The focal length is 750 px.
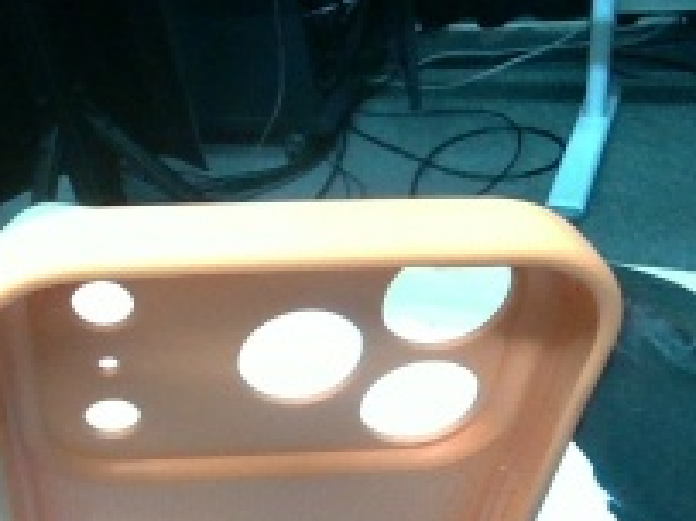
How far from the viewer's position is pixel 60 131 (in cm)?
145.5

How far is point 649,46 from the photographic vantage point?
1.96 metres

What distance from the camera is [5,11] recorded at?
1309mm

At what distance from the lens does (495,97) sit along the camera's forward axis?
188.5cm

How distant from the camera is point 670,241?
1.43 m

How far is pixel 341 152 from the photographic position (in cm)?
178.7

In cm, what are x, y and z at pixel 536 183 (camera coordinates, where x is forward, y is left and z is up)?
(160.3, -36.7, 15.6)

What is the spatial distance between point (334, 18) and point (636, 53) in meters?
0.74

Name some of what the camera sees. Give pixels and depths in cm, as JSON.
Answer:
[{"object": "case", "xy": [282, 433], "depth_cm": 9.7}]

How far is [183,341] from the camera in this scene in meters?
0.09

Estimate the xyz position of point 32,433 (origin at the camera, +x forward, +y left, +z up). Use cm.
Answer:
(8.8, 3.9, -2.2)

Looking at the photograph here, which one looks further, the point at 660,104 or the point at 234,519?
the point at 660,104

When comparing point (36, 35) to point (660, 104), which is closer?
point (36, 35)

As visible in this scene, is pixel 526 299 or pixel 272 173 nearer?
pixel 526 299

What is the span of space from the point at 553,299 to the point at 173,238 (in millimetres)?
44

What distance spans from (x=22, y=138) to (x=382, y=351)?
1559 mm

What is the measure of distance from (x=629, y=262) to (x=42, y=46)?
1.14 metres

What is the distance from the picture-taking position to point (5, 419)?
0.08 meters
